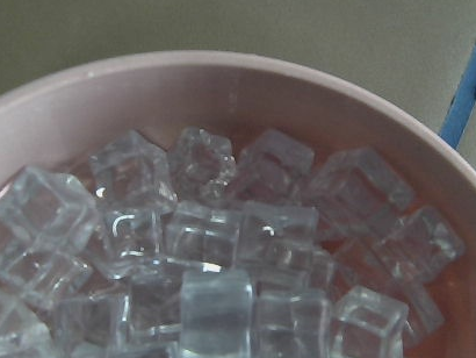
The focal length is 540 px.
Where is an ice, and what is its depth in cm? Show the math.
Location: (215, 299)
Edges: (182, 321), (250, 323)
Apparent span = sqrt((250 - 182)^2 + (323 - 321)^2) = 68 px
Real span ≈ 2.0 cm
Depth = focal length * real span / apparent span = 540 * 2.0 / 68 = 15.9 cm
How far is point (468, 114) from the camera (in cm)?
24.5
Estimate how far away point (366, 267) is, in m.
0.182
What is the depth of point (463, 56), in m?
0.245
